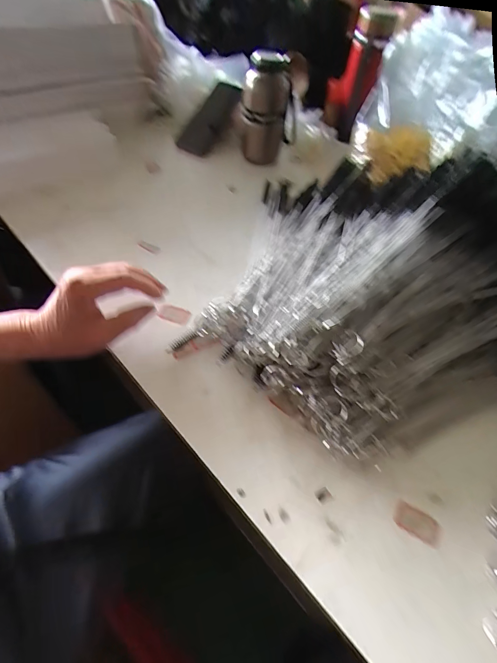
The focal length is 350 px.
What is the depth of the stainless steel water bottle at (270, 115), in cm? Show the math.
Endpoints: (273, 51), (258, 165)
Physical size ≈ 20.0 cm
Size in the image = √((273 − 258)² + (165 − 51)²) = 115 px
Depth = focal length × physical size ÷ size in the image = 350 × 20.0 ÷ 115 = 60.9 cm
